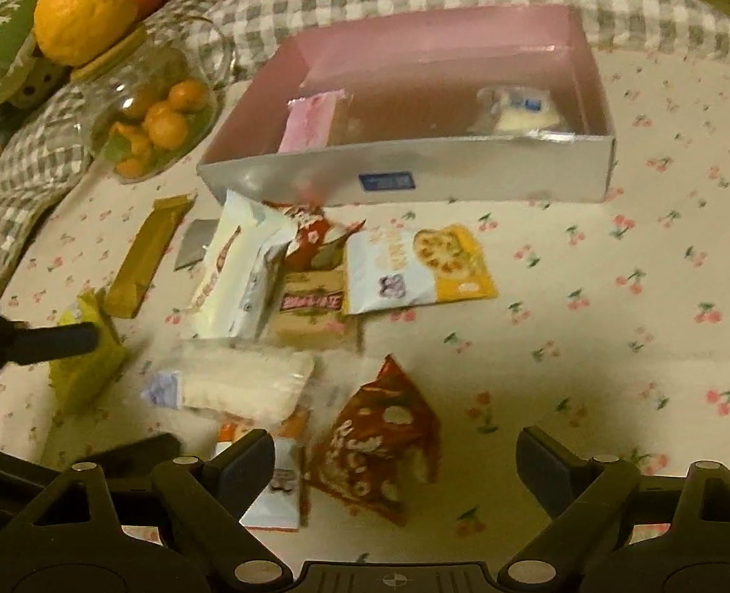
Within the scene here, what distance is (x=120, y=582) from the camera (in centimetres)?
4.8

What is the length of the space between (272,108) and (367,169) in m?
0.157

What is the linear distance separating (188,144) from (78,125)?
118 millimetres

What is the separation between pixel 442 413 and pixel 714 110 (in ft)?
0.999

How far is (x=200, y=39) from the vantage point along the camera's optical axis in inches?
16.80

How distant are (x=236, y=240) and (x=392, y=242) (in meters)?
0.090

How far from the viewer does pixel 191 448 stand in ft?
0.735

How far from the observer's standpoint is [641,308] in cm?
19.4

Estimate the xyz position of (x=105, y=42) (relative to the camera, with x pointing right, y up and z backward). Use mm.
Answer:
(-225, 220, -313)

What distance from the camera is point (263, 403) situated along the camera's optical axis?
8.11 inches

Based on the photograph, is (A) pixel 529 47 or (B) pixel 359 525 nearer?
(B) pixel 359 525

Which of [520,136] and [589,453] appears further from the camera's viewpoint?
[520,136]

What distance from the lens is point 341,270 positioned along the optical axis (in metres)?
0.235

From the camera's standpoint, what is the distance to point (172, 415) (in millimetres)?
240

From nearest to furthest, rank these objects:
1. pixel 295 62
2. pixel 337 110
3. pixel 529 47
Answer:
pixel 337 110
pixel 529 47
pixel 295 62

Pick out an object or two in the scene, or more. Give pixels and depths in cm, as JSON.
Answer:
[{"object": "pink-lined silver box", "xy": [409, 176], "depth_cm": 25.5}, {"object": "white packet", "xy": [514, 114], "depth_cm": 22.7}, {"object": "red triangular pack", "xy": [380, 442], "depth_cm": 15.7}, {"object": "yellow citrus", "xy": [80, 14], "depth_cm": 27.5}, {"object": "gold bar", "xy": [145, 265], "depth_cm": 31.2}, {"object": "pink packet", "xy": [310, 122], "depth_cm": 30.6}]

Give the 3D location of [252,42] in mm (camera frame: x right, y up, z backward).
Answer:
(-117, 259, -416)

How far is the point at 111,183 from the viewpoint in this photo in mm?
427
